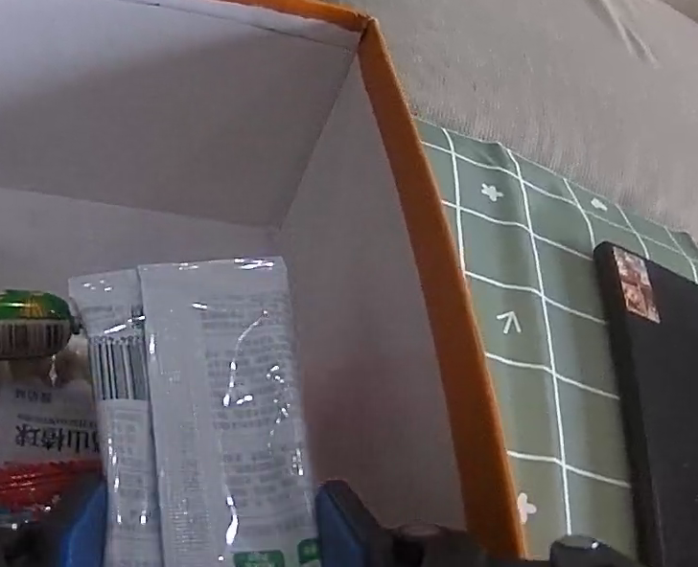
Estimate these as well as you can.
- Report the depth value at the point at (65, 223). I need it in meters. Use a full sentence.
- The point at (65, 223) sits 0.272 meters from the camera.
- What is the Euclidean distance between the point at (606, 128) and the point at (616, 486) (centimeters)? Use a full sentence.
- Going straight from the point at (606, 128) to the point at (616, 486) covers 32.9 centimeters.
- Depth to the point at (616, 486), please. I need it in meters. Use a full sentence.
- The distance between the lens and the point at (616, 486) is 0.300 meters.
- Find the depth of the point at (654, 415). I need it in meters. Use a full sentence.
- The camera is separated from the point at (654, 415) by 0.321 meters.
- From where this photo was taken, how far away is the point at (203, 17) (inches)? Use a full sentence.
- Looking through the camera, the point at (203, 17) is about 9.1 inches away.
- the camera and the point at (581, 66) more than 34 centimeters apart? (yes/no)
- Yes
